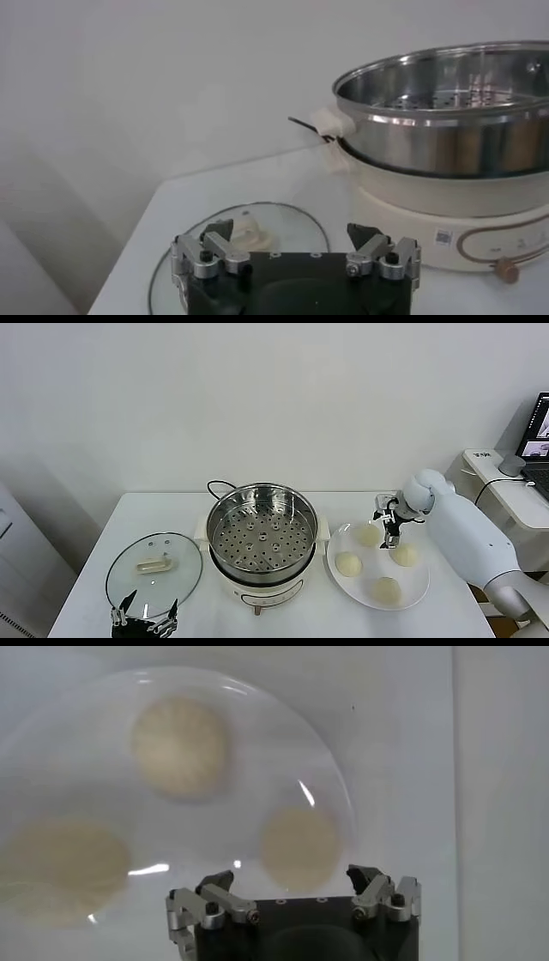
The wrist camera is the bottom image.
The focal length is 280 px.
- range delta the spot at (x=441, y=935) minus the spot at (x=321, y=668): 46 mm
- camera range to the baozi at (x=298, y=847): 294 mm
- measured distance the baozi at (x=298, y=847) to the spot at (x=437, y=765): 216 mm
- the spot at (x=520, y=811) camera depth: 406 mm
- nearer item, the spot at (x=526, y=837) vs the spot at (x=230, y=800): The spot at (x=230, y=800)
- true distance the spot at (x=28, y=764) to the spot at (x=520, y=811): 579 mm
- depth of the spot at (x=28, y=764): 212 mm
